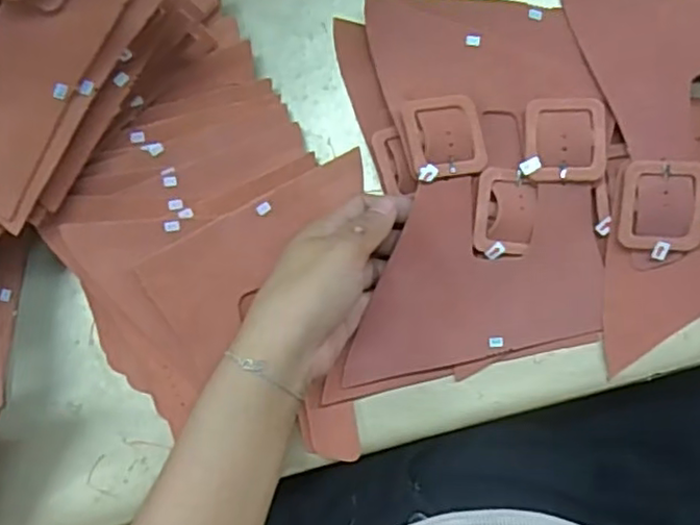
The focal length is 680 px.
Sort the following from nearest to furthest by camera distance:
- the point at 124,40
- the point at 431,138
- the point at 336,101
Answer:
the point at 124,40, the point at 431,138, the point at 336,101

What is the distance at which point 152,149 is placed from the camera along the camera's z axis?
16.26 inches

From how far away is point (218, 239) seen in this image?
411 mm

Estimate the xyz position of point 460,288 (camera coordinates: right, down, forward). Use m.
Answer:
(0.068, 0.016, 0.414)

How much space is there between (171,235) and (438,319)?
0.17m

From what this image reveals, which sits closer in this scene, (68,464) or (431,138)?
(431,138)

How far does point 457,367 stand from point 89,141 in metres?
0.25

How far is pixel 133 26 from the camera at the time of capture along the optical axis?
344 millimetres

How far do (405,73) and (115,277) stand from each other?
0.719ft

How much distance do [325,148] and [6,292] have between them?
23.7cm

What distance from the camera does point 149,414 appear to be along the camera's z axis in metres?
0.46

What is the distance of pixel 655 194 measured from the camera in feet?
1.26

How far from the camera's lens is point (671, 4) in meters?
0.40

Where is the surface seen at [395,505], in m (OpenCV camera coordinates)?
(0.027, 0.145, 0.402)

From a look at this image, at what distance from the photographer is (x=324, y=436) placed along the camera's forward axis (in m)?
0.43

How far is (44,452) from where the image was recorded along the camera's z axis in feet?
1.52

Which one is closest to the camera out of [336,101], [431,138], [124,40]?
[124,40]

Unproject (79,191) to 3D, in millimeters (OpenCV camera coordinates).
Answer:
(-160, -42, 410)

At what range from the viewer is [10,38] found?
0.33 m

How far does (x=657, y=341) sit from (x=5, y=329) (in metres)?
0.43

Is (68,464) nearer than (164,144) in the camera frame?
No

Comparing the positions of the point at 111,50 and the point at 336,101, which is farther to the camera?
the point at 336,101

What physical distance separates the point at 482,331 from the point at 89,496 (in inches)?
11.19
